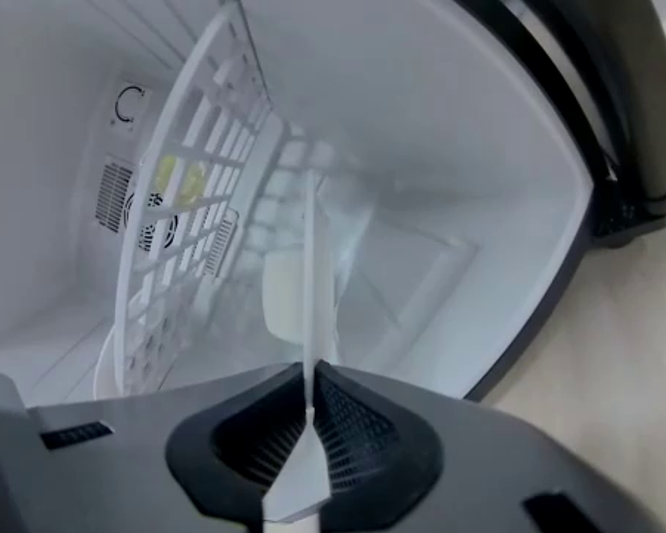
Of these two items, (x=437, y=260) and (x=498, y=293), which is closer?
(x=498, y=293)

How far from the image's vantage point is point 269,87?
13.8 cm

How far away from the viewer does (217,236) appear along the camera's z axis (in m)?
0.250

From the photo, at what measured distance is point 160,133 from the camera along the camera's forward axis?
6.8 cm

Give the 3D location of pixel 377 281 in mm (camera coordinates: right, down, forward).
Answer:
(41, 14, 205)

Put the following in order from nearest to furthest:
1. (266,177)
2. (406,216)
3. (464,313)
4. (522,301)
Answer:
(522,301) → (464,313) → (406,216) → (266,177)

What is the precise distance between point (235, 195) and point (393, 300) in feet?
0.674

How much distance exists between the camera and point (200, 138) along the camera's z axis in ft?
0.314

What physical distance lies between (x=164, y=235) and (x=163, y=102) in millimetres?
209

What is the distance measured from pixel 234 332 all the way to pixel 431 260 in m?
0.274

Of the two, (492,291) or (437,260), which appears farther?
(437,260)

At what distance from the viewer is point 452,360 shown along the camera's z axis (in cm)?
10.9

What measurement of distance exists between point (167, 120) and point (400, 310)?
0.178 metres

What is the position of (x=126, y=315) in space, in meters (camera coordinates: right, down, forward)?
(-0.114, 0.028, 0.094)

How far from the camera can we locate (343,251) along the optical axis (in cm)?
26.7

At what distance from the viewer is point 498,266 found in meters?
0.105

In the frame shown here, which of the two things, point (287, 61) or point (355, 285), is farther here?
point (355, 285)

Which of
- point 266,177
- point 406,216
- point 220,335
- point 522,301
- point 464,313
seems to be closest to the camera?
point 522,301

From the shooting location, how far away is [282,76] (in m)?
0.113

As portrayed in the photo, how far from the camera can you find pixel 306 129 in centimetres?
20.8

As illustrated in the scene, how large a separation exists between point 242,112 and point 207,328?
283 millimetres

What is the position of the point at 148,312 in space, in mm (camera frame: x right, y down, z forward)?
(-136, 36, 134)

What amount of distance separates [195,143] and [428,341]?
17.4 centimetres
